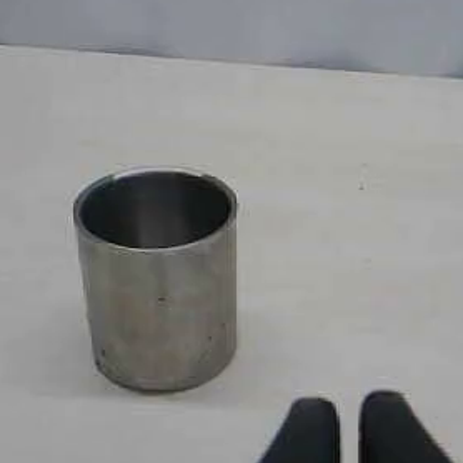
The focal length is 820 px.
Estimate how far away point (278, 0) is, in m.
0.647
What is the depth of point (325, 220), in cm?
50.5
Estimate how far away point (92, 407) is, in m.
0.365
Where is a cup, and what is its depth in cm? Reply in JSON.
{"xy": [154, 278], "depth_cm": 33.2}
